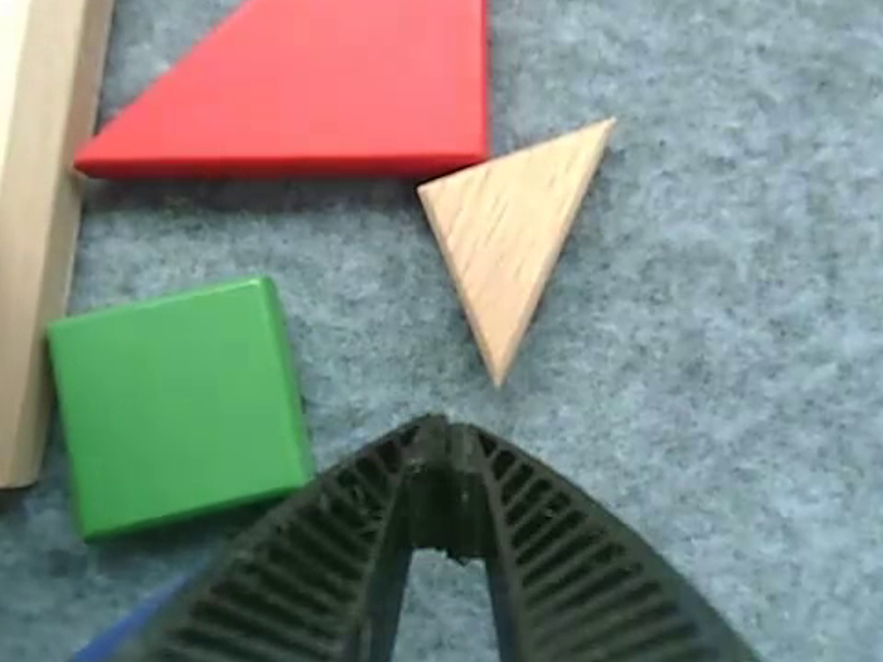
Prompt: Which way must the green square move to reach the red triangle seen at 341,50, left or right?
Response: right

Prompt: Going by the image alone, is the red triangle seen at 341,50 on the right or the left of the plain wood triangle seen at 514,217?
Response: left

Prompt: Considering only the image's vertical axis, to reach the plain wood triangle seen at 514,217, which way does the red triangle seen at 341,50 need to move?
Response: down

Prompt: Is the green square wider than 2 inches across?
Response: no

